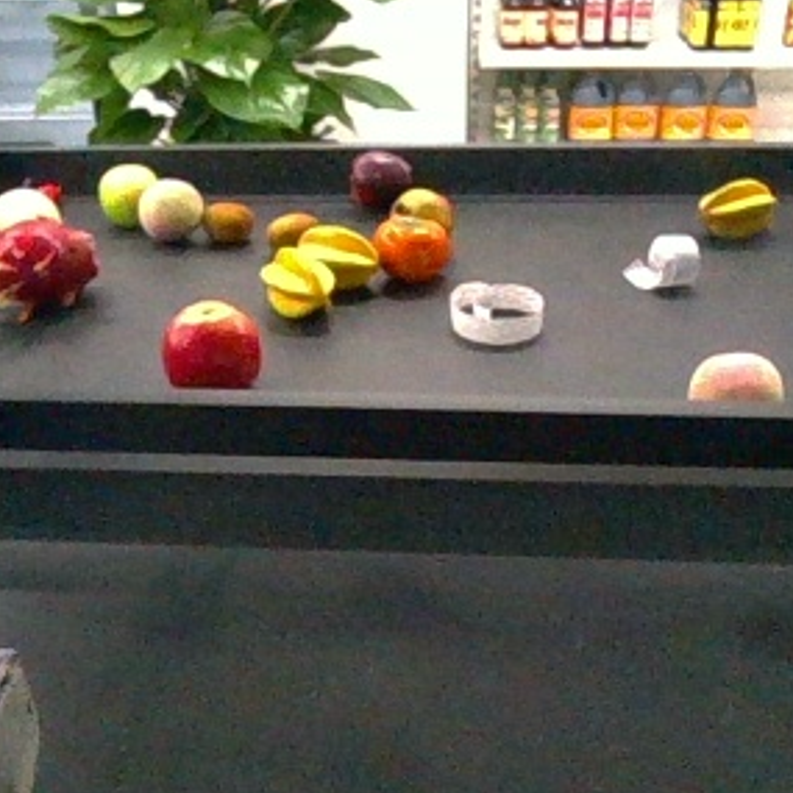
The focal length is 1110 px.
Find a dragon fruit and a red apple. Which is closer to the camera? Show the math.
Dragon fruit: pixel (31, 265), depth: about 115.8 cm
Red apple: pixel (212, 349), depth: about 101.8 cm
Comparison: 101.8 < 115.8
Answer: red apple
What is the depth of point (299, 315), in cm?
119.3
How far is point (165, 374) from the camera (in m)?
1.05
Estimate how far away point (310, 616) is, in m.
0.79
